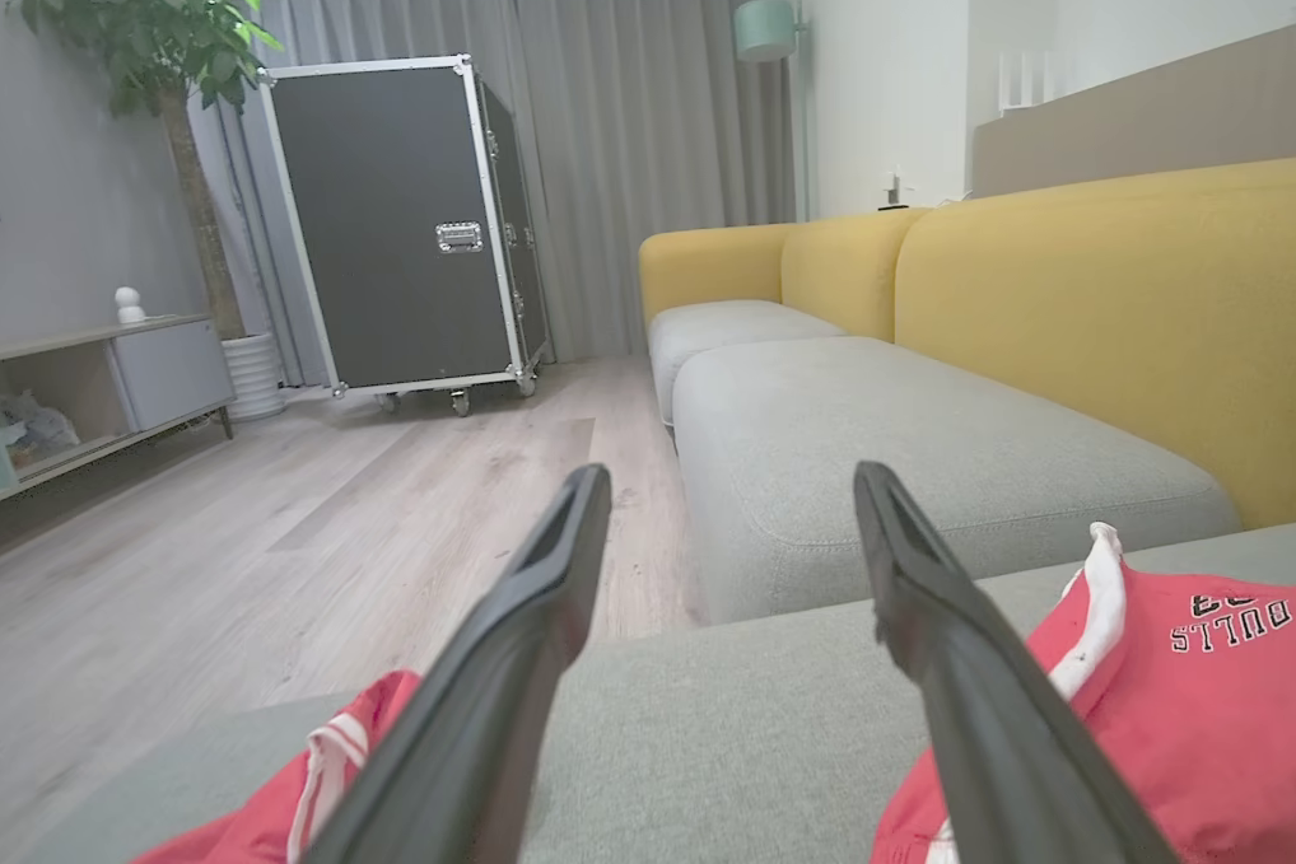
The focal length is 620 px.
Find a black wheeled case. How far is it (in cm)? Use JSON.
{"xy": [397, 229], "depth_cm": 222.0}
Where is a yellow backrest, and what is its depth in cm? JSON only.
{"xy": [1185, 328], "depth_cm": 76.3}
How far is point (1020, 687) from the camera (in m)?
0.07
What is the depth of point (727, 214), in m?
3.47
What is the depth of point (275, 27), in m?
2.88
